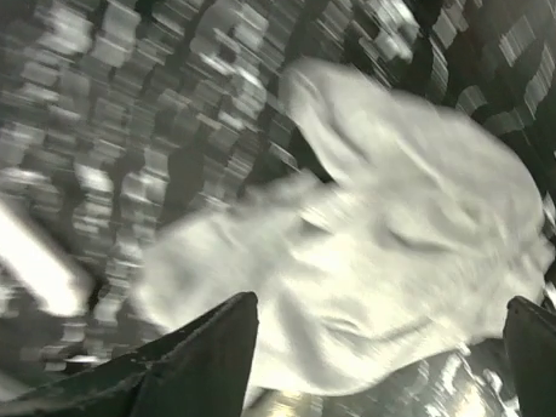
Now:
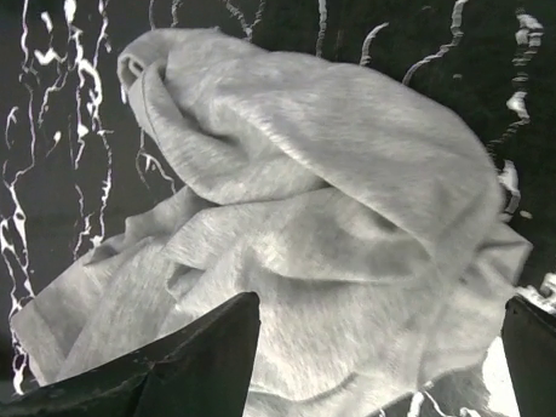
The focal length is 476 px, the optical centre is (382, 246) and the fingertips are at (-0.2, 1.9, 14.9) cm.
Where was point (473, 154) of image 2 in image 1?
[529, 186]
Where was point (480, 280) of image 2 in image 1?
[521, 269]
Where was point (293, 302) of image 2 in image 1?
[403, 256]
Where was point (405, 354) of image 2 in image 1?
[467, 310]
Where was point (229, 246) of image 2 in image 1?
[356, 214]
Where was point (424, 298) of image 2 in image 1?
[487, 271]
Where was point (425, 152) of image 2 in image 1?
[501, 179]
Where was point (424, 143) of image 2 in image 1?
[500, 173]
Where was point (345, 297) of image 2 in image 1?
[438, 259]
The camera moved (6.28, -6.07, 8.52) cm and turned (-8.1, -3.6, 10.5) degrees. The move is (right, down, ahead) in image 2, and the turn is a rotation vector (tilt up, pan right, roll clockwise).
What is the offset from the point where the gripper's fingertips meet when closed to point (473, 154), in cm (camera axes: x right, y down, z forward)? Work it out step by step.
Same point in image 1: (529, 186)
Lens distortion: small
Without the rotation = (529, 186) rotated by (8.1, 3.6, -10.5) degrees = (547, 84)
Disparity in x = 547 - 473 = 74 px
Pixels from centre = 547 - 382 = 165 px
Depth = (focal length × move right - pixels from centre × move ahead) / disparity = (476 × 6.28 - 165 × 8.52) / 74 = (2989.28 - 1405.8) / 74 = 1583.48 / 74 = 21.4 cm
Right of the camera = (x - centre x) × depth / focal length = (473 - 382) × 21.4 / 476 = 4.1 cm
Down from the camera = (y - centre y) × depth / focal length = (154 - 246) × 21.4 / 476 = -4.1 cm
Offset = (right, down, depth) - fingertips = (4.1, -4.1, 21.4) - (-0.2, 1.9, 14.9) = (4.3, -6.0, 6.5) cm
Between the fingers? no
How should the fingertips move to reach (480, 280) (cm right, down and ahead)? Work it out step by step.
Same point in image 1: (521, 269)
Lens distortion: small
Without the rotation = (521, 269) rotated by (8.1, 3.6, -10.5) degrees = (551, 172)
Disparity in y = 172 - 280 = -108 px
Pixels from centre = 172 - 246 = -74 px
Depth = (focal length × move down - pixels from centre × move ahead) / disparity = (476 × (-6.07) - (-74) × 8.52) / (-108) = (-2889.32 - (-630.48)) / (-108) = -2258.84 / (-108) = 20.9 cm
Right of the camera = (x - centre x) × depth / focal length = (480 - 382) × 20.9 / 476 = 4.3 cm
Down from the camera = (y - centre y) × depth / focal length = (280 - 246) × 20.9 / 476 = 1.5 cm
Offset = (right, down, depth) - fingertips = (4.3, 1.5, 20.9) - (-0.2, 1.9, 14.9) = (4.5, -0.4, 6.0) cm
Between the fingers? no
